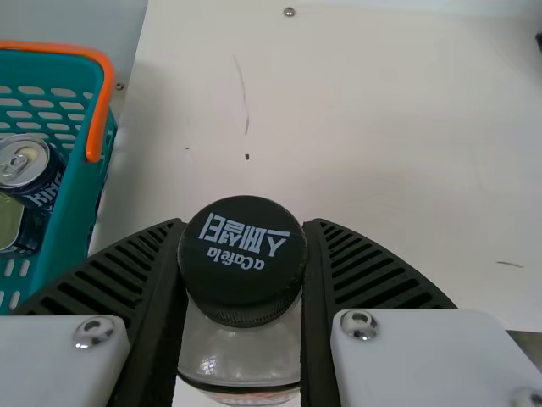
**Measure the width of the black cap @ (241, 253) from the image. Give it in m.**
0.037 m.

